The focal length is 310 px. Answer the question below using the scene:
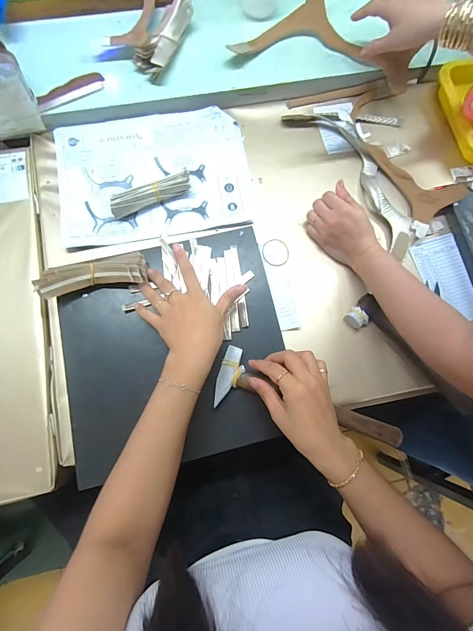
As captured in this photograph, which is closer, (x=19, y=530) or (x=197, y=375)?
(x=197, y=375)

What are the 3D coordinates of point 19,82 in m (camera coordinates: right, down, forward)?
(-0.305, -0.327, 0.440)

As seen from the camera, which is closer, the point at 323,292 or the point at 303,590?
the point at 303,590

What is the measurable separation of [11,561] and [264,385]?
1105 mm

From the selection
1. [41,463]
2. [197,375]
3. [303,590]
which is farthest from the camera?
[41,463]

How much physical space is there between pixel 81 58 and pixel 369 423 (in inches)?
28.26

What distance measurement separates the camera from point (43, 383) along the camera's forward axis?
0.440m

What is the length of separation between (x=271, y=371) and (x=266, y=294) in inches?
5.15

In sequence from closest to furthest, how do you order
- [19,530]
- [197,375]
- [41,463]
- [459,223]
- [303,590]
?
[303,590], [197,375], [41,463], [459,223], [19,530]

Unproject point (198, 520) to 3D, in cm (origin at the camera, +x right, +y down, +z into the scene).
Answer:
(-5.1, 27.7, 42.5)

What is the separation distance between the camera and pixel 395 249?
0.502m

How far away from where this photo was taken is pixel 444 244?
513 millimetres

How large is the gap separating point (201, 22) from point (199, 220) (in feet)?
1.166

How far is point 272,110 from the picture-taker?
55.0 cm

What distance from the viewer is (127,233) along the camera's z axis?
1.605 ft

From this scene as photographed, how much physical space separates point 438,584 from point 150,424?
33.4 cm

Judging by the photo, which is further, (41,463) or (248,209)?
(248,209)

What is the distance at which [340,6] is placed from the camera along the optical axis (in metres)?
0.570

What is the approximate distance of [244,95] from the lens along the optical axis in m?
0.531

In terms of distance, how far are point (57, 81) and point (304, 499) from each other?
0.755 metres

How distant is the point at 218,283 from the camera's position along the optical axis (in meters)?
0.454

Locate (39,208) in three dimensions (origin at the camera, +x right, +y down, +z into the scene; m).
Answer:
(-0.311, -0.170, 0.495)

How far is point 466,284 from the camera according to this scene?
0.501m
